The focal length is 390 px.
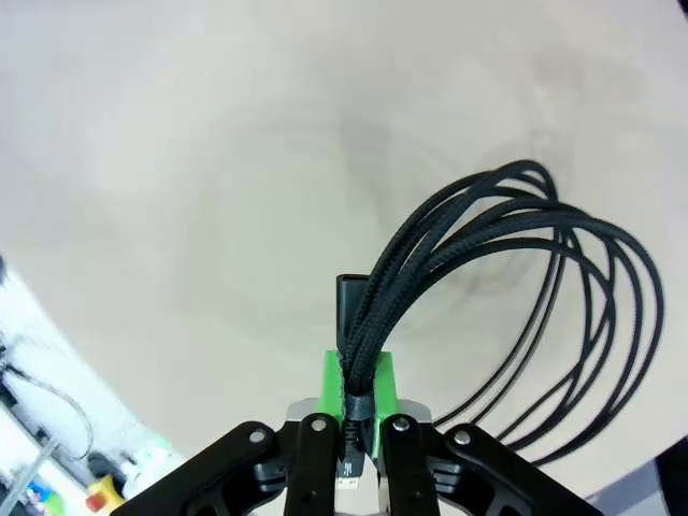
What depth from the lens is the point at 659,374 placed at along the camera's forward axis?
273mm

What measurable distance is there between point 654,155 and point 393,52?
19.0 centimetres

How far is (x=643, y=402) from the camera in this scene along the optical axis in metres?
0.288

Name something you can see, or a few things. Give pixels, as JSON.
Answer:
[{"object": "bundled black braided cable coil", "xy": [516, 291]}]

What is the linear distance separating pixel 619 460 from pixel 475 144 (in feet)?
1.297

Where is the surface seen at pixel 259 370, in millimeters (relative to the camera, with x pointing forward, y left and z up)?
(291, 68, -80)

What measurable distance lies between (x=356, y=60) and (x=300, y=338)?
7.40 inches

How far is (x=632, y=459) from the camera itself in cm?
32.8

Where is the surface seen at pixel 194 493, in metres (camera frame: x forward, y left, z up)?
(0.073, 0.035, -0.051)

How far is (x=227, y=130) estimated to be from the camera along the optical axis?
21.7 cm

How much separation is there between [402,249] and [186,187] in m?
0.173

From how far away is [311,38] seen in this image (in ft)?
0.628

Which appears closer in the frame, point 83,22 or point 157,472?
point 83,22

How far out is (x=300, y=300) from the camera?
26.2cm

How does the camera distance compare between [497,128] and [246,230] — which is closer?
[497,128]

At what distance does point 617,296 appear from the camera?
243 millimetres

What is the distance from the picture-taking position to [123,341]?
0.293 m

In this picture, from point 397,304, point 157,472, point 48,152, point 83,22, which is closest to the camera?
point 397,304
